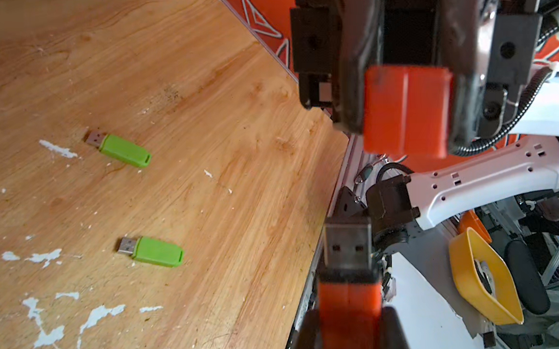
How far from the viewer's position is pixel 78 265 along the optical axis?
1.045ft

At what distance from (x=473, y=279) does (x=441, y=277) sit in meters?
0.07

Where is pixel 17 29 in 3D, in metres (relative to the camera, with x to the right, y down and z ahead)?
(-0.245, -0.134, 0.368)

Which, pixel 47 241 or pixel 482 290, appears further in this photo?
pixel 482 290

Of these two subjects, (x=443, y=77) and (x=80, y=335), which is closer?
(x=443, y=77)

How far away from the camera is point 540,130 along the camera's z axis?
0.27 m

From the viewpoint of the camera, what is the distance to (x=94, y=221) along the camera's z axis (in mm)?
339

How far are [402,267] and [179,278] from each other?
0.42 meters

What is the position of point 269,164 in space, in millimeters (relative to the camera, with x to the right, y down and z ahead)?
(-10, -15, 504)

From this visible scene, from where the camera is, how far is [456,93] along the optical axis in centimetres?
7.6

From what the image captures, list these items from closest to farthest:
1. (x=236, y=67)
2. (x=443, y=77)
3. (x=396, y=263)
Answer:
(x=443, y=77), (x=236, y=67), (x=396, y=263)

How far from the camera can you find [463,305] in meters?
0.70

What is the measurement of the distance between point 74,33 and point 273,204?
0.29 meters

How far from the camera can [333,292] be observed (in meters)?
0.09

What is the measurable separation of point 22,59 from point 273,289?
33.3 centimetres

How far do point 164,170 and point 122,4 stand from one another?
0.23 meters

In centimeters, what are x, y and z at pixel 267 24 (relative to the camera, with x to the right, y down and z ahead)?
(-2.1, -29.9, 68.4)

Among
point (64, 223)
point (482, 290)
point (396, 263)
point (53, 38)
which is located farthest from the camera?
point (482, 290)

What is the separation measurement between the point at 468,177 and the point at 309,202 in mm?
242

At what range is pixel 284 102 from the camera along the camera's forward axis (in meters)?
0.59

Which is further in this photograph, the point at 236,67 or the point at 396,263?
the point at 396,263

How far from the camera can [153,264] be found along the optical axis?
0.35 m

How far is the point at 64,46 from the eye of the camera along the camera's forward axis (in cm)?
38.9
